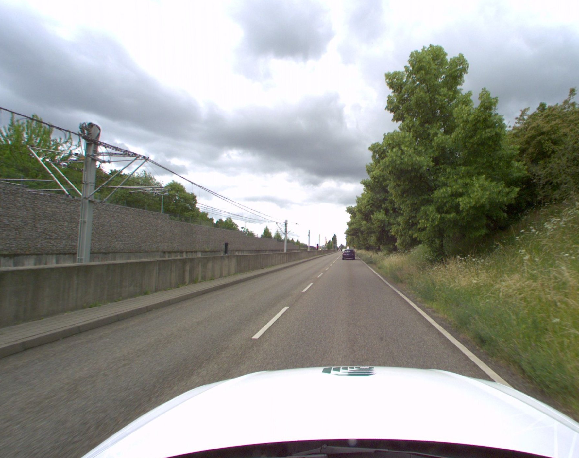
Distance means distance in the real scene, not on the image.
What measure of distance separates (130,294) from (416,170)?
10.2 metres

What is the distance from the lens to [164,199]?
61989 millimetres

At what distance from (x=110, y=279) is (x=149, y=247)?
749 inches

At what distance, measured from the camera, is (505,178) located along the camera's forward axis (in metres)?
12.0

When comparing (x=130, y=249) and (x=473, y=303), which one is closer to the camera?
(x=473, y=303)

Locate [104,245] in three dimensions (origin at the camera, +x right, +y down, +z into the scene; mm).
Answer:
(-11486, 1147, 22674)

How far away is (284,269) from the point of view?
2539cm

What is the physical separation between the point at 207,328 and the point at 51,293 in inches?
133

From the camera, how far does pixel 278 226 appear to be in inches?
2169

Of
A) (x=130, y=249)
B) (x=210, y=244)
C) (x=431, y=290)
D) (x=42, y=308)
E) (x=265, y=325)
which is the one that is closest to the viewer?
(x=265, y=325)

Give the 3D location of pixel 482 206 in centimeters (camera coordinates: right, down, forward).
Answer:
(628, -73, 944)

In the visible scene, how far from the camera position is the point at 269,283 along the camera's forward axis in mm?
14590

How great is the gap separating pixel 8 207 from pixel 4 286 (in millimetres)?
13391

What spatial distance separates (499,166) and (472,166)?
1.03 meters

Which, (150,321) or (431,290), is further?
(431,290)

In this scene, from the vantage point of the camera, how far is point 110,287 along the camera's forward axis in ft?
29.6

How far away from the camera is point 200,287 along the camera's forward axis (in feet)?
40.4

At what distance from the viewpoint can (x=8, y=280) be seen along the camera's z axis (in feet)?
21.6

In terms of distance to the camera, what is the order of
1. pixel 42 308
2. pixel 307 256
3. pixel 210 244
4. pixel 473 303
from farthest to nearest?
pixel 307 256 > pixel 210 244 > pixel 42 308 > pixel 473 303

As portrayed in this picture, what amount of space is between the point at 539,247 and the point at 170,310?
1092 cm

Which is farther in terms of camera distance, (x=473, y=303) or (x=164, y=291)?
(x=164, y=291)

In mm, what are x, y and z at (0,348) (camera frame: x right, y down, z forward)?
(-4143, 1753, 5392)

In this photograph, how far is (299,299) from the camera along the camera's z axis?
975 cm
